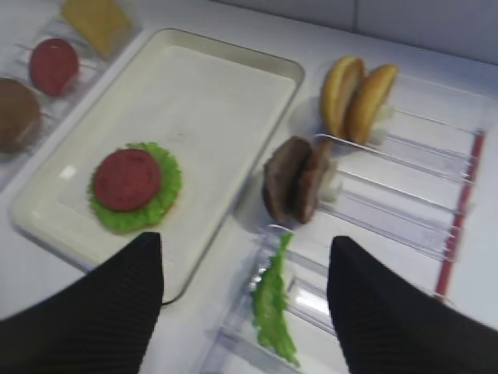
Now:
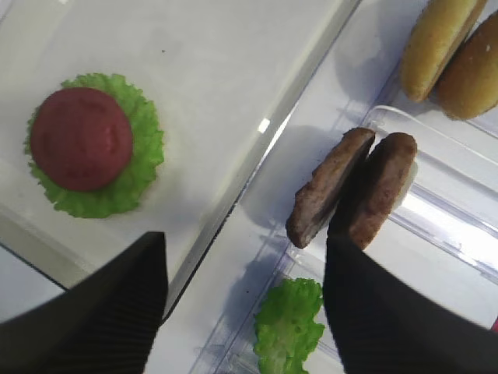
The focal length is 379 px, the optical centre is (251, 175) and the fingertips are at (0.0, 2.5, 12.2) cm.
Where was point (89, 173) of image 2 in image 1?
[131, 198]
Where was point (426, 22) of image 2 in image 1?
[325, 82]
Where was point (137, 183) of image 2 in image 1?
[163, 204]
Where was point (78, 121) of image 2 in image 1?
[126, 168]
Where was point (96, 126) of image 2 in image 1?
[137, 170]
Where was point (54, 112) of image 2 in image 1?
[109, 164]
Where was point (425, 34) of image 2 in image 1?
[325, 87]
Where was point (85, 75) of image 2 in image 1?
[131, 144]
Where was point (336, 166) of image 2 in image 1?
[284, 147]
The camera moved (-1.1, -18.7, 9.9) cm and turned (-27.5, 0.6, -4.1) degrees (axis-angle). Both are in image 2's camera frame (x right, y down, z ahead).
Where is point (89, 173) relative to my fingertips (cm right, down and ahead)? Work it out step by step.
Match in image 1: (131, 198)
Lens distortion: small
With the camera's turn undone = (131, 198) rotated by (27.5, -0.6, 4.1) degrees = (120, -4)
Shift in y = -4 - 173 = -177 px
Pixels from centre = -4 - 175 = -179 px
Depth = (focal length * move down - pixels from centre * move ahead) / shift = (379 * (-18.7) - (-179) * 9.9) / (-177) = (-7087.3 - (-1772.1)) / (-177) = -5315.2 / (-177) = 30.0 cm
Right of the camera = (x - centre x) * depth / focal length = (89 - 251) * 30.0 / 379 = -12.8 cm
Down from the camera = (y - centre y) * depth / focal length = (173 - 175) * 30.0 / 379 = -0.2 cm
Offset = (right, down, depth) - fingertips = (-12.8, -0.2, 30.0) - (0.0, 2.5, 12.2) = (-12.8, -2.7, 17.8) cm
Between the fingers? no
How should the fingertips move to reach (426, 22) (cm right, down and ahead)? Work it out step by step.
Match in image 1: (325, 82)
Lens distortion: small
With the camera's turn undone = (325, 82) rotated by (27.5, -0.6, 4.1) degrees = (358, -149)
Shift in y = -149 - 22 = -171 px
Pixels from centre = -149 - 175 = -324 px
Depth = (focal length * move down - pixels from centre * move ahead) / shift = (379 * (-18.7) - (-324) * 9.9) / (-171) = (-7087.3 - (-3207.6)) / (-171) = -3879.7 / (-171) = 22.7 cm
Right of the camera = (x - centre x) * depth / focal length = (426 - 251) * 22.7 / 379 = 10.5 cm
Down from the camera = (y - centre y) * depth / focal length = (22 - 175) * 22.7 / 379 = -9.2 cm
Offset = (right, down, depth) - fingertips = (10.5, -9.2, 22.7) - (0.0, 2.5, 12.2) = (10.5, -11.7, 10.5) cm
Between the fingers? no
